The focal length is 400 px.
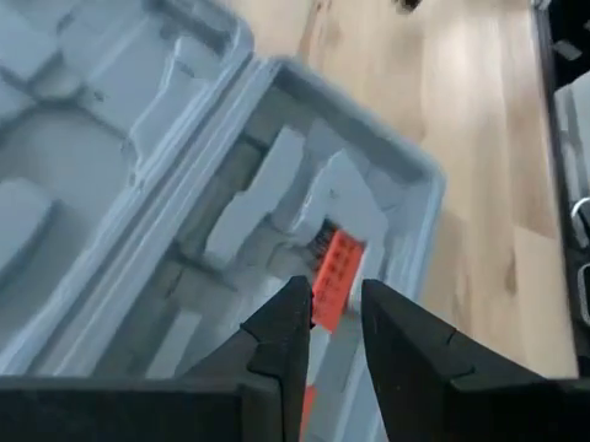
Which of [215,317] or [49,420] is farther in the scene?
[215,317]

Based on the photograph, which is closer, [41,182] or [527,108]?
[41,182]

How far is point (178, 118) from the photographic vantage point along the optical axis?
0.610 ft

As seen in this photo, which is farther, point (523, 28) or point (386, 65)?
point (523, 28)

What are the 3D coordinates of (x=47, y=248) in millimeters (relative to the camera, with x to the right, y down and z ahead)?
(-96, 11, 154)

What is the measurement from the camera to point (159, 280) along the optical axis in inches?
6.62

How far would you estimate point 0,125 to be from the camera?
15.8 centimetres

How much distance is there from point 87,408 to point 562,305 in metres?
0.323

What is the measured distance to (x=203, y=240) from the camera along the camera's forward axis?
0.589ft

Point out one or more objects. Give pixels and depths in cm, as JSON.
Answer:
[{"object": "red insert", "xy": [337, 260], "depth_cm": 19.0}]

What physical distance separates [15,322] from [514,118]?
0.358 m

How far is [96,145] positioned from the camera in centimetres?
17.4

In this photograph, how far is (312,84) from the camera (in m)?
0.216

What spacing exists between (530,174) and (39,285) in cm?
33.0

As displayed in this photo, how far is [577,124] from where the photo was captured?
2.140 m

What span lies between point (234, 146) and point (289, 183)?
33 mm

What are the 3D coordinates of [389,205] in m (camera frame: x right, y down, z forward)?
(0.055, -0.009, 0.231)

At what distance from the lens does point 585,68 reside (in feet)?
1.841
